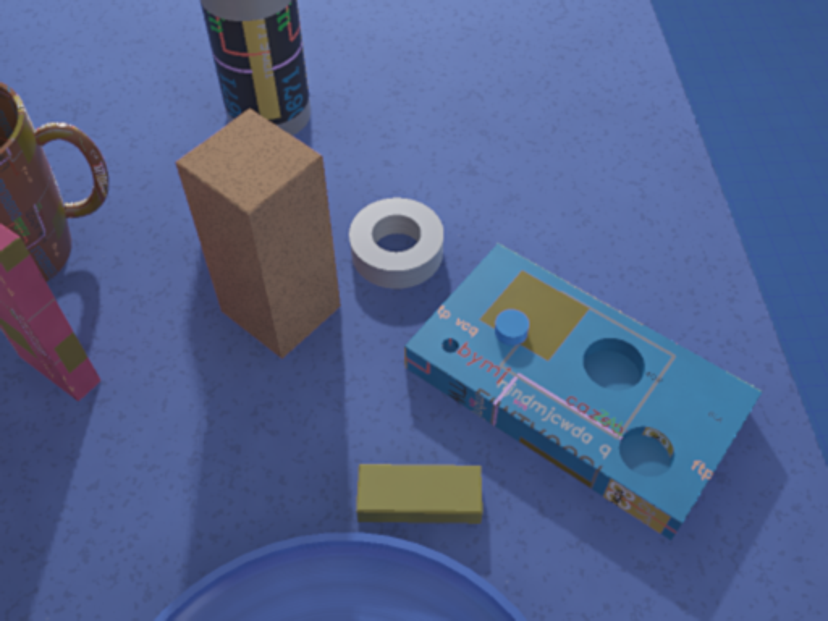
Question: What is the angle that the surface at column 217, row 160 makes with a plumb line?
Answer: 90 degrees

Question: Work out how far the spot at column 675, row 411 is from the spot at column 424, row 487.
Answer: 14.4cm

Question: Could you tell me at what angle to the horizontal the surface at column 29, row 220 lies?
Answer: 87 degrees

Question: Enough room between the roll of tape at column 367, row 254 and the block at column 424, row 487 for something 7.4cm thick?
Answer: Yes

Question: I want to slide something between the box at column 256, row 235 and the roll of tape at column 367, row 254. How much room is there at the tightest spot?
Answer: 2.6cm

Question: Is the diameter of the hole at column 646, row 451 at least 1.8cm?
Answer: Yes

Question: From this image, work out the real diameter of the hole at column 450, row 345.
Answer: 1.0cm

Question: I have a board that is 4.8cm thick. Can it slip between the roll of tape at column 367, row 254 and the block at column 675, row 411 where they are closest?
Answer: No

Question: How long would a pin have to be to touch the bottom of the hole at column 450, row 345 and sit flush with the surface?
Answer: 0.7cm

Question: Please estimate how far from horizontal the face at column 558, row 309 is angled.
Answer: 0 degrees

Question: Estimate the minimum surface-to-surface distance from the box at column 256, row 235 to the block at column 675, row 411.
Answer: 5.9cm

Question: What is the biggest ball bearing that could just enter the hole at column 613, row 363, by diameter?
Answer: 3.5cm

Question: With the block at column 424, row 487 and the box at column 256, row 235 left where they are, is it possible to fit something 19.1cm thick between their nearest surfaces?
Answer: No

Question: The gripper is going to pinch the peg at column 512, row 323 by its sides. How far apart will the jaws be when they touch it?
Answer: 1.9cm

